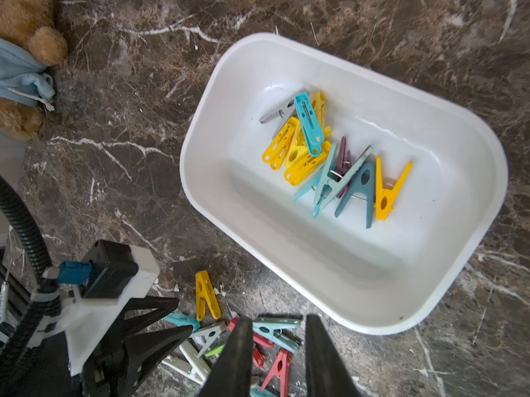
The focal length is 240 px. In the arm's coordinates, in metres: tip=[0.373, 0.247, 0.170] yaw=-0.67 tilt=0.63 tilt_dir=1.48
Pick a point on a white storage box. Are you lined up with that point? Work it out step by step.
White storage box: at (377, 276)
Going straight down, the gripper lands at: (335, 256)
Error right in the picture ≈ 0.039 m
Error up in the picture ≈ -0.014 m
Picture right, in the arm's axes = (cos(yaw), sin(yaw)) = (cos(-0.67), sin(-0.67)) = (0.784, -0.621)
Picture up, in the arm's axes = (-sin(yaw), cos(yaw)) = (0.621, 0.784)
Move = error right · picture right + error up · picture up = 0.039 · (0.784, -0.621) + (-0.014) · (0.621, 0.784) = (0.022, -0.035) m
Goal = tip + move = (0.373, 0.247) + (0.022, -0.035) = (0.395, 0.212) m
Length of the move = √(0.022² + (-0.035)²) = 0.041 m
Lined up (within 0.02 m)? 0.041 ≥ 0.02, so no
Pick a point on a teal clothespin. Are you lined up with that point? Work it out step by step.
Teal clothespin: at (268, 327)
Going straight down, the gripper lands at: (335, 256)
Error right in the picture ≈ -0.072 m
Error up in the picture ≈ -0.075 m
Picture right, in the arm's axes = (cos(yaw), sin(yaw)) = (cos(-0.67), sin(-0.67)) = (0.784, -0.621)
Picture up, in the arm's axes = (-sin(yaw), cos(yaw)) = (0.621, 0.784)
Move = error right · picture right + error up · picture up = -0.072 · (0.784, -0.621) + (-0.075) · (0.621, 0.784) = (-0.103, -0.014) m
Goal = tip + move = (0.373, 0.247) + (-0.103, -0.014) = (0.270, 0.233) m
Length of the move = √((-0.103)² + (-0.014)²) = 0.104 m
Lined up (within 0.02 m)? 0.104 ≥ 0.02, so no
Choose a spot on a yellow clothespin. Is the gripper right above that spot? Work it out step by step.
Yellow clothespin: at (205, 298)
Going straight down, the gripper lands at: (335, 256)
Error right in the picture ≈ -0.157 m
Error up in the picture ≈ -0.058 m
Picture right, in the arm's axes = (cos(yaw), sin(yaw)) = (cos(-0.67), sin(-0.67)) = (0.784, -0.621)
Picture up, in the arm's axes = (-sin(yaw), cos(yaw)) = (0.621, 0.784)
Move = error right · picture right + error up · picture up = -0.157 · (0.784, -0.621) + (-0.058) · (0.621, 0.784) = (-0.159, 0.052) m
Goal = tip + move = (0.373, 0.247) + (-0.159, 0.052) = (0.214, 0.299) m
Length of the move = √((-0.159)² + 0.052²) = 0.167 m
Lined up (within 0.02 m)? 0.167 ≥ 0.02, so no
